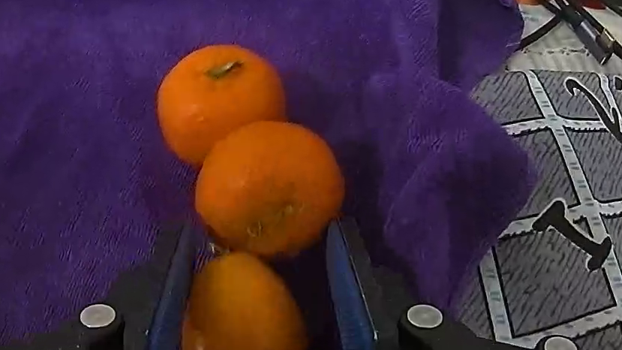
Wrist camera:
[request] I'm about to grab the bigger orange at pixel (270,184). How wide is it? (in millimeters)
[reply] 38 mm
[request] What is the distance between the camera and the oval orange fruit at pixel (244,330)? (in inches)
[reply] 3.8 in
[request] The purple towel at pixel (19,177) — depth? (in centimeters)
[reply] 16.5 cm
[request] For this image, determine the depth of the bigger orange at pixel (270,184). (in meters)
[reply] 0.116 m
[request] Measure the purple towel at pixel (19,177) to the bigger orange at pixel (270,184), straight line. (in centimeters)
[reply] 10.9 cm
